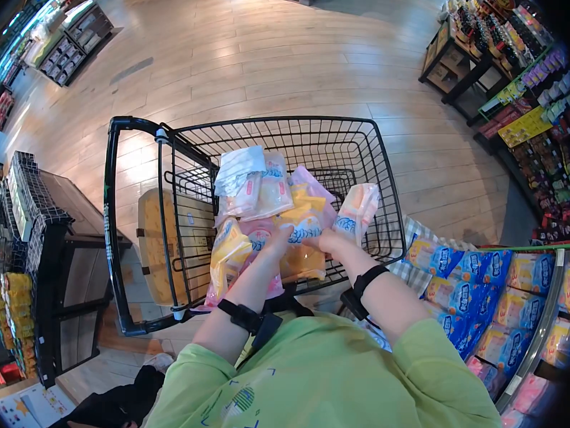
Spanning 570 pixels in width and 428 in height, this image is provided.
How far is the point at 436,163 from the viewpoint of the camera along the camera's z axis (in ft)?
5.07

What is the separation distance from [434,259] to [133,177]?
2194 millimetres

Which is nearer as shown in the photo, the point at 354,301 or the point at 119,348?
the point at 354,301

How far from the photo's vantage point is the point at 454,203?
4.782 ft

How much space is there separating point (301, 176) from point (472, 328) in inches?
39.54

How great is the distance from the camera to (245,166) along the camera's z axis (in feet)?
1.98

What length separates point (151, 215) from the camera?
0.56m

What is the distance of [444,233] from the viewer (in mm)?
1463

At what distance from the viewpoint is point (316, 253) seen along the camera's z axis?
543mm

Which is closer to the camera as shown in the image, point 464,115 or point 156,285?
point 156,285

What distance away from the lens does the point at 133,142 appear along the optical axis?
56.73 inches

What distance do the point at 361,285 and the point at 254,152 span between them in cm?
44.5

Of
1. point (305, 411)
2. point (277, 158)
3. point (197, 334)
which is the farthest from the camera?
point (277, 158)

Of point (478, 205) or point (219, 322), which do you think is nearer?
point (219, 322)

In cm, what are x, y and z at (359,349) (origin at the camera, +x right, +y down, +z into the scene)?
(13.1, 23.3, 31.5)

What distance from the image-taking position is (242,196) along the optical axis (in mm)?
573

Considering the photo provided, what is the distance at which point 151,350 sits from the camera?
134.5cm

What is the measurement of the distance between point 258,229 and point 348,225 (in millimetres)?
247

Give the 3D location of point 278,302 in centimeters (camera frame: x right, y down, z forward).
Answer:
(-1.6, 23.7, 56.0)

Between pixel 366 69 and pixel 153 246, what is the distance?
218.4cm

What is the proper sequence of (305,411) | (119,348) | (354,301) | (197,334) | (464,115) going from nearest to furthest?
(305,411), (197,334), (354,301), (119,348), (464,115)

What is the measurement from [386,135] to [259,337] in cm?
169.7

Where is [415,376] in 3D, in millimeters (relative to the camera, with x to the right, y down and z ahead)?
(170, 206, 186)
